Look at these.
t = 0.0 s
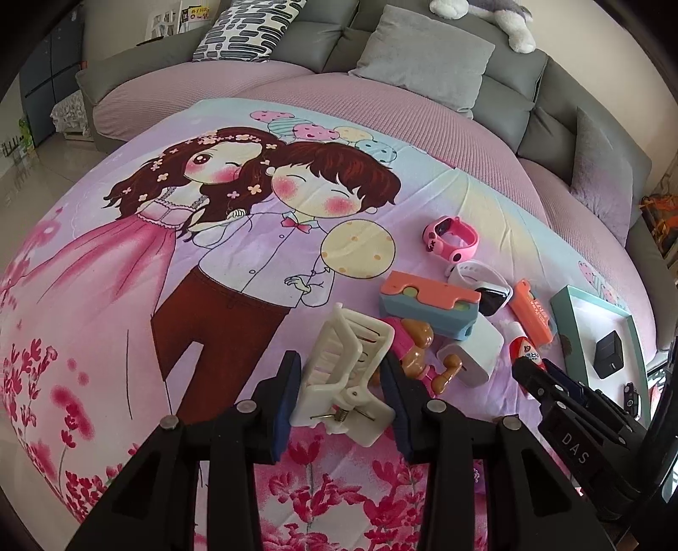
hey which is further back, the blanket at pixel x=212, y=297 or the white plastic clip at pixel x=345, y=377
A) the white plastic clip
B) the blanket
B

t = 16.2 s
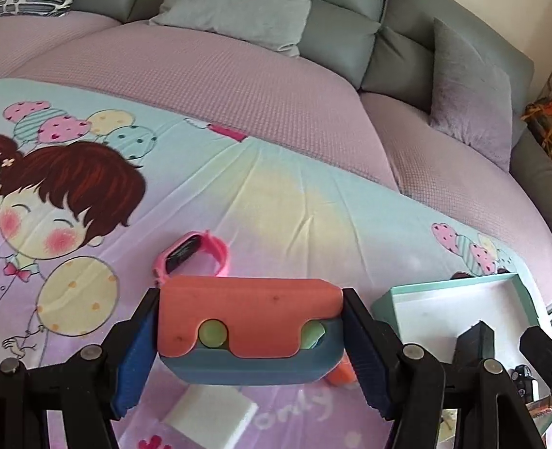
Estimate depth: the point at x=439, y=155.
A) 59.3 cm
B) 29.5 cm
A

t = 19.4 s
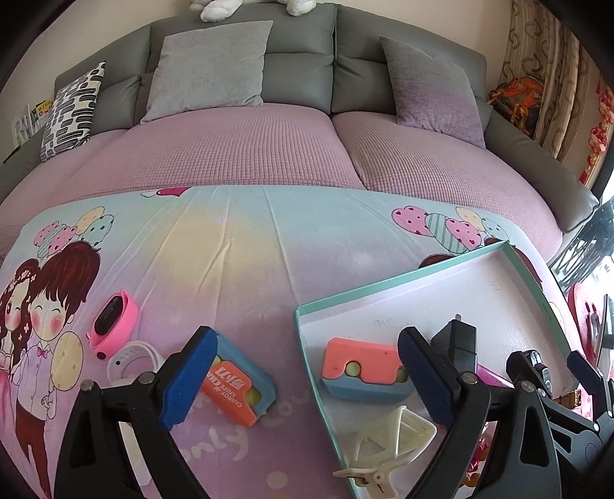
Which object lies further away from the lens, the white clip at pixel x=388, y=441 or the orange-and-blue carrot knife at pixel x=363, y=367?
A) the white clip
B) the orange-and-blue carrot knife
B

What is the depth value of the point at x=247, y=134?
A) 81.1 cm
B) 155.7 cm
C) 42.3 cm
C

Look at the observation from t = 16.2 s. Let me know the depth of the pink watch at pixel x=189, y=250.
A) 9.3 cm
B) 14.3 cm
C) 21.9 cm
C

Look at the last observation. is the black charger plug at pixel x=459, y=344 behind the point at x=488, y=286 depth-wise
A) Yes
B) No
B

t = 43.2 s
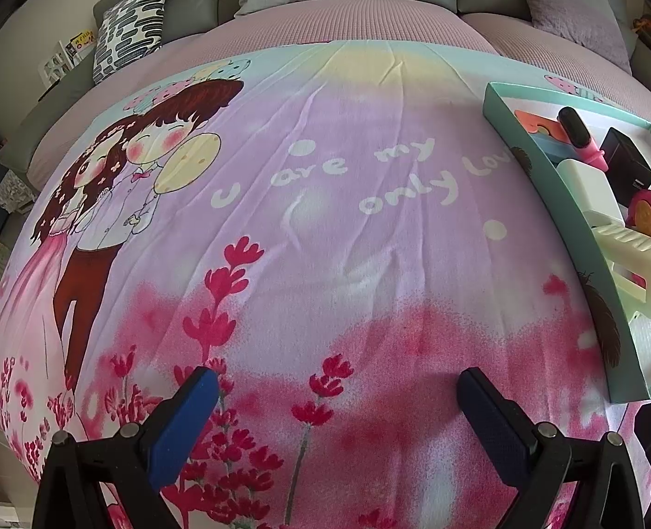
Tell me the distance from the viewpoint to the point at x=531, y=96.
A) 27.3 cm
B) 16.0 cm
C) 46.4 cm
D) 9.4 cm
B

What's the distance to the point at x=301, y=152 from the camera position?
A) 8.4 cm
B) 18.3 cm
B

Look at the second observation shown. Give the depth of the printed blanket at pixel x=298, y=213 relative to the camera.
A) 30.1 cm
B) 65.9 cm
A

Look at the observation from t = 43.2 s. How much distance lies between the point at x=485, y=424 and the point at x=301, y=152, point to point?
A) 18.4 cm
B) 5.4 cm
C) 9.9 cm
A

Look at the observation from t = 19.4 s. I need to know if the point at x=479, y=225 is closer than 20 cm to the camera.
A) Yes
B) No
B

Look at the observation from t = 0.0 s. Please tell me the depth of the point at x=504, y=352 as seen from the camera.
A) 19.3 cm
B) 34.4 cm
A

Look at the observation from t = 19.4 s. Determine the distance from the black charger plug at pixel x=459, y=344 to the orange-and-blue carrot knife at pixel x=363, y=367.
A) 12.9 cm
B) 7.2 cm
B

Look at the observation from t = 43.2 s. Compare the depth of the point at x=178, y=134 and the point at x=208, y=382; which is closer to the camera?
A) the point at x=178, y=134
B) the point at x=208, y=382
B

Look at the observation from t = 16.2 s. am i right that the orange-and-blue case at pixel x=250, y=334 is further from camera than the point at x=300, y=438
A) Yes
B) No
B

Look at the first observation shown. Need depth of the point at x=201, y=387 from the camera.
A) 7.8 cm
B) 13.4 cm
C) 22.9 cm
B

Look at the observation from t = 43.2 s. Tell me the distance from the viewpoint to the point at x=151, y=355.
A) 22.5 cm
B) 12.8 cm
B

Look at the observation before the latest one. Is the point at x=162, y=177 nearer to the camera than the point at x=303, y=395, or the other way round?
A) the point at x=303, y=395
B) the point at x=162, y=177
A

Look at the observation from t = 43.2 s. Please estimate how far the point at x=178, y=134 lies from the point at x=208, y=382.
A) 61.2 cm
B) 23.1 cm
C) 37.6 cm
B

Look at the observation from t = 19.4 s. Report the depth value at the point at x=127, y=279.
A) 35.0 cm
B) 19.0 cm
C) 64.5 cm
B

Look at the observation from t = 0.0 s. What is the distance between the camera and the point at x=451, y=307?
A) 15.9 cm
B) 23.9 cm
A

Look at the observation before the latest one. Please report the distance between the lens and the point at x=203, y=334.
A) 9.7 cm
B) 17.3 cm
A

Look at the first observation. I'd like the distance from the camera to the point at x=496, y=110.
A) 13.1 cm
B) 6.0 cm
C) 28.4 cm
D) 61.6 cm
D

